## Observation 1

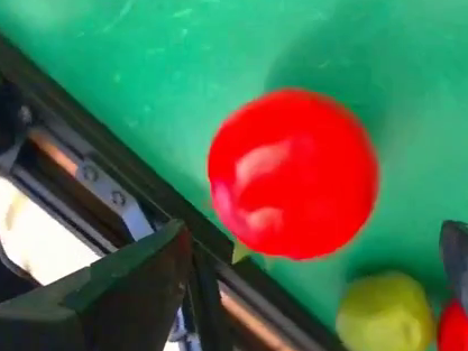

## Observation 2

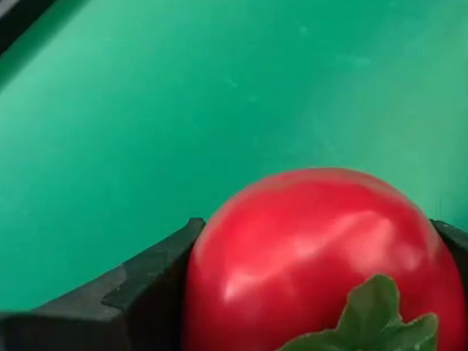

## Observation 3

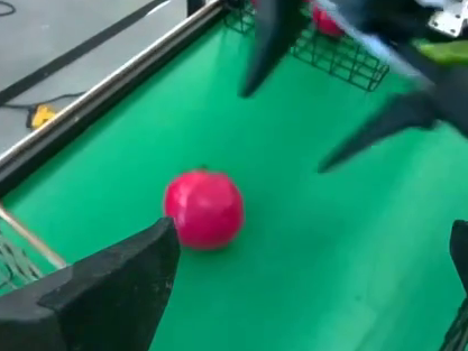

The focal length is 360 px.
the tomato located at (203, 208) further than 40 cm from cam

No.

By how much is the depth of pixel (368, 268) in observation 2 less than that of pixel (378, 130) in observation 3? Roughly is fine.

14 cm.

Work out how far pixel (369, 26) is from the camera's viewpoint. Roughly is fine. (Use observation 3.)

Approximately 20 cm.

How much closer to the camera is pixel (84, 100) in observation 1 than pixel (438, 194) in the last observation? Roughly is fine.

16 cm.

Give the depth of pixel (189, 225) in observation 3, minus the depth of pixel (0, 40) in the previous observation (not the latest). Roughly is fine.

5 cm.

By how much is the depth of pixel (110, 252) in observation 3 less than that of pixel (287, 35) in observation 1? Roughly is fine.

7 cm.

